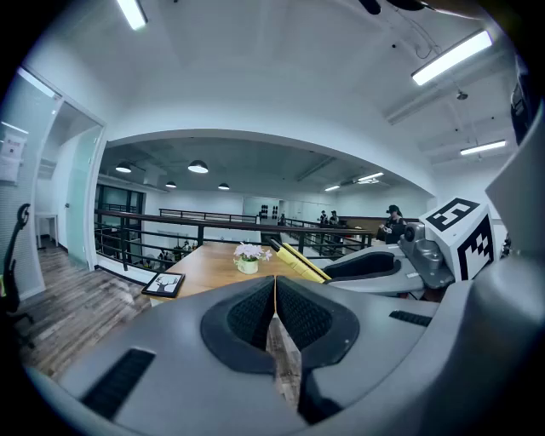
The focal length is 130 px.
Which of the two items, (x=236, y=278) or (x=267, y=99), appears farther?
(x=267, y=99)

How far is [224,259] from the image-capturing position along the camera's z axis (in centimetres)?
92.9

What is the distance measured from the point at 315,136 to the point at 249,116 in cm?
98.4

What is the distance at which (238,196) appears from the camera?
21.002ft

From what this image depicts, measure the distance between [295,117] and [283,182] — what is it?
4825 mm

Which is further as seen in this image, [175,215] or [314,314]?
[175,215]

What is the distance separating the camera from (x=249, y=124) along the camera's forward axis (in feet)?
4.926

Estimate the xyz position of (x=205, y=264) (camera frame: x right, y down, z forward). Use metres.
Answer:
(-0.458, 0.328, 0.786)

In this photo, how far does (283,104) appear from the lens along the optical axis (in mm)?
1572

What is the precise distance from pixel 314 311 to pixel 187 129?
215.0cm

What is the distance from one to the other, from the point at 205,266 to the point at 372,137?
3.221 meters

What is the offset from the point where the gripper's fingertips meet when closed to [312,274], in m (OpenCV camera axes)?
(0.036, 0.011, 0.020)

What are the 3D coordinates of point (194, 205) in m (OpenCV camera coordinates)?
(-4.163, -0.568, 6.201)

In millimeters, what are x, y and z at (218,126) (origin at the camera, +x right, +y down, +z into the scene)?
(-725, -1199, 1430)

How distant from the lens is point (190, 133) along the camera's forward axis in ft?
4.767

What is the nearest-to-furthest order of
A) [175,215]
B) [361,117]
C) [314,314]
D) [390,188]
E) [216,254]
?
[314,314] → [216,254] → [361,117] → [390,188] → [175,215]

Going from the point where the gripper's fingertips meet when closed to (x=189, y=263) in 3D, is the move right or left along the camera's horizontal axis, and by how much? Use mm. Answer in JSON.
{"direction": "left", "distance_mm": 570}

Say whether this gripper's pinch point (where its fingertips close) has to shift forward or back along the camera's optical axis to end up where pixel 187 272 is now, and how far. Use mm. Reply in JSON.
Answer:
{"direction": "forward", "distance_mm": 521}

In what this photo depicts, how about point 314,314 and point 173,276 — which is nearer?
point 314,314

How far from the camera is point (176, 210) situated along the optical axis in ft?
19.425

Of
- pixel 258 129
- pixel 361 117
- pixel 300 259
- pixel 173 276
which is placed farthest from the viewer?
pixel 361 117

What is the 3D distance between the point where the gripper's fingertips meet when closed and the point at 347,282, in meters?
0.070

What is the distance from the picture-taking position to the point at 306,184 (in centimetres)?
652.5

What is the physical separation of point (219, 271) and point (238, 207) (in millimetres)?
6001

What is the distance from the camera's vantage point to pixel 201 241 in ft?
4.778

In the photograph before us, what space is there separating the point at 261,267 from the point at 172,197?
7502 millimetres

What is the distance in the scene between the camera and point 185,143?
3703 mm
